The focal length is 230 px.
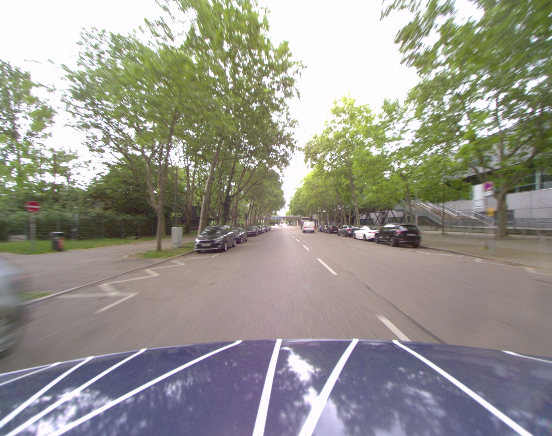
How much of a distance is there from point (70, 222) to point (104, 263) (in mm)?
10336

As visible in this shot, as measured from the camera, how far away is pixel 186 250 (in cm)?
1486

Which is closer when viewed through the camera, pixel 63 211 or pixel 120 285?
pixel 120 285

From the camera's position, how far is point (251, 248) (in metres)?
15.7

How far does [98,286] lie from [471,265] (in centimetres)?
1292

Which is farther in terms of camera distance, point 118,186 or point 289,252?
point 118,186

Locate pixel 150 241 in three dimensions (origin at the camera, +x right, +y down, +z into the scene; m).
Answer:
(-11.91, 2.21, 21.64)

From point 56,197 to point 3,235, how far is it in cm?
543

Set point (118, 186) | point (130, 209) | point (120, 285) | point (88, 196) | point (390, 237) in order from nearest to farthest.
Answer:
1. point (120, 285)
2. point (390, 237)
3. point (88, 196)
4. point (118, 186)
5. point (130, 209)

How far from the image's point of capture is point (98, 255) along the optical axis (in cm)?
1262

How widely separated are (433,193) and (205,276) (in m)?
28.2

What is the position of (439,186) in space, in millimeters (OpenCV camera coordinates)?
(20799, -3921, 28485)

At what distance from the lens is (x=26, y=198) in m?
19.0

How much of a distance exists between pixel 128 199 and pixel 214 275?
2827 cm

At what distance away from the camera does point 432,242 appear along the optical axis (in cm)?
1671

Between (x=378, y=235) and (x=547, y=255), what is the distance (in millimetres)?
8813

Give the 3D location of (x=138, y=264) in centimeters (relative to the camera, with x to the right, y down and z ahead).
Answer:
(-608, 207, 1008)

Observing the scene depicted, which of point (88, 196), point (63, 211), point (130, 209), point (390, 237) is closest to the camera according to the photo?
point (390, 237)

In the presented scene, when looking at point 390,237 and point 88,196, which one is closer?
point 390,237

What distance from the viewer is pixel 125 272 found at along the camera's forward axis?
8410 mm

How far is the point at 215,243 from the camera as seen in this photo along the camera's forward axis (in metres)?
12.6

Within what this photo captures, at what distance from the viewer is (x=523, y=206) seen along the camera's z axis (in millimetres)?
33979

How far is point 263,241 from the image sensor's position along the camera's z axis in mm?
21411
